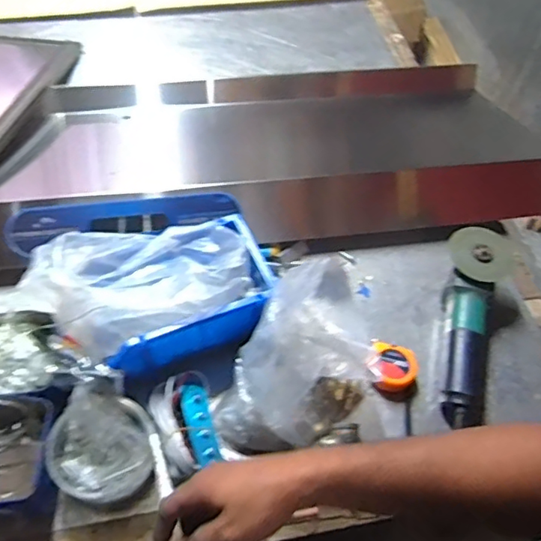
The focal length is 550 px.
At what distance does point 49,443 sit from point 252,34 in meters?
1.01

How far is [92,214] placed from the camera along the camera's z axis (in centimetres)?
82.0

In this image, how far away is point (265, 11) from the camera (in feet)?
4.40

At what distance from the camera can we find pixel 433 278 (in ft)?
3.04

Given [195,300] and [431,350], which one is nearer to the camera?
[195,300]

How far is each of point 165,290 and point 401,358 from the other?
0.34 m

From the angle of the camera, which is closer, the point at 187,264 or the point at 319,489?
the point at 319,489

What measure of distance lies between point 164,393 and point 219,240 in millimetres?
213

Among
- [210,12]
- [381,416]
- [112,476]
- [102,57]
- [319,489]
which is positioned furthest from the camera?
[210,12]

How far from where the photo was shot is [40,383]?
2.197ft

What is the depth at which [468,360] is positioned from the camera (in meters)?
0.77

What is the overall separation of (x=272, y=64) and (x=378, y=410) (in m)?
0.79

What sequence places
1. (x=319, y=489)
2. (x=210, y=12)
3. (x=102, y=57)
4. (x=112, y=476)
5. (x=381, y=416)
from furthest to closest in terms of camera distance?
1. (x=210, y=12)
2. (x=102, y=57)
3. (x=381, y=416)
4. (x=112, y=476)
5. (x=319, y=489)

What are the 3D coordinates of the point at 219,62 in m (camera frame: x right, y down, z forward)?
(-0.113, -0.460, 1.222)

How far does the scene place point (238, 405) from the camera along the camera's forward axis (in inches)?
27.86

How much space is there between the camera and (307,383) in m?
0.64

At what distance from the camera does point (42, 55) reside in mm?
1118

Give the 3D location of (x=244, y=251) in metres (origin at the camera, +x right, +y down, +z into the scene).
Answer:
(-0.035, -0.026, 0.743)

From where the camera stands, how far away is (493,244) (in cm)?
87.2

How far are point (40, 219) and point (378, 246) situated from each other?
541 mm

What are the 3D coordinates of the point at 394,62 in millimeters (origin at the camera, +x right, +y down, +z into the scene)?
(281, -470, 1251)

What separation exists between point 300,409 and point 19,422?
34.4cm

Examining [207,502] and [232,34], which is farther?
[232,34]
